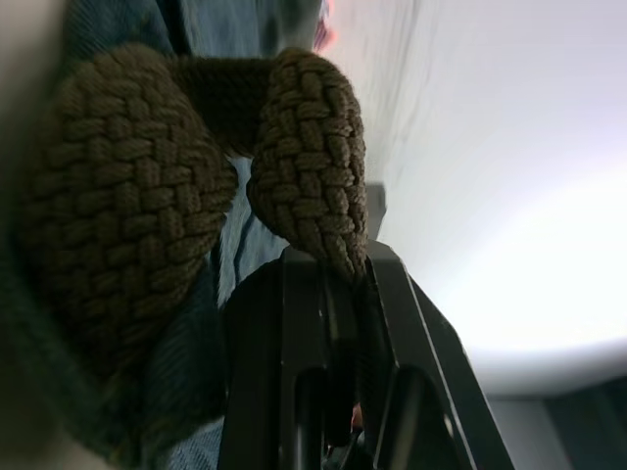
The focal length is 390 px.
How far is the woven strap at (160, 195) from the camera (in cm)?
6.8
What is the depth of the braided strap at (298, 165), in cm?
7.7
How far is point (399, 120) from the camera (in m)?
0.779
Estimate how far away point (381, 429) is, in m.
0.063
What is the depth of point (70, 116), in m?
0.063
